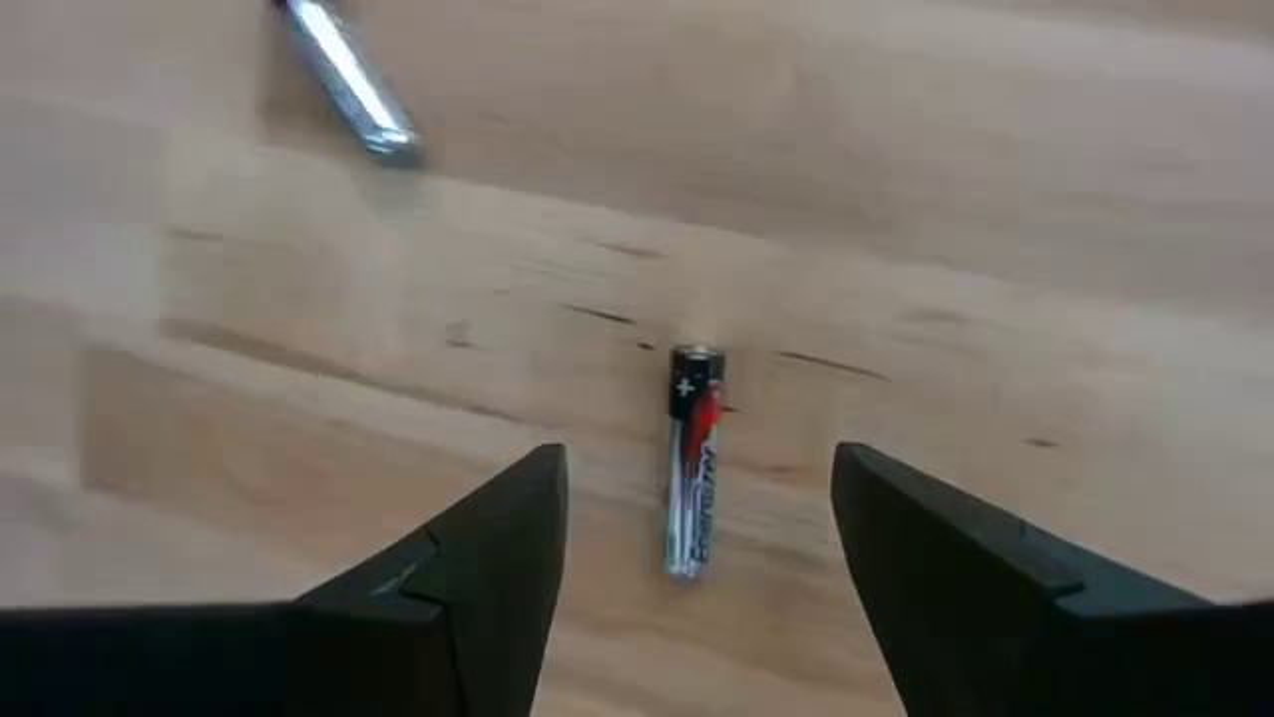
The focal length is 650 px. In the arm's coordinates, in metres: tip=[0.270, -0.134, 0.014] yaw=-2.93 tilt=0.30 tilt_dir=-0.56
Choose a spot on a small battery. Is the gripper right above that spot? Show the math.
Small battery: at (697, 387)
Going straight down, the gripper lands at: (729, 427)
Gap right in the picture ≈ -0.006 m
Gap up in the picture ≈ 0.010 m
Picture right, in the arm's axes = (cos(yaw), sin(yaw)) = (cos(-2.93), sin(-2.93)) = (-0.978, -0.210)
Picture up, in the arm's axes = (-sin(yaw), cos(yaw)) = (0.210, -0.978)
Move = gap right · picture right + gap up · picture up = -0.006 · (-0.978, -0.210) + 0.010 · (0.210, -0.978) = (0.008, -0.009) m
Target = tip + move = (0.270, -0.134) + (0.008, -0.009) = (0.278, -0.143) m
Length of the move = √(0.008² + (-0.009)²) = 0.012 m
Lined up (within 0.02 m)? 0.012 < 0.02, so yes
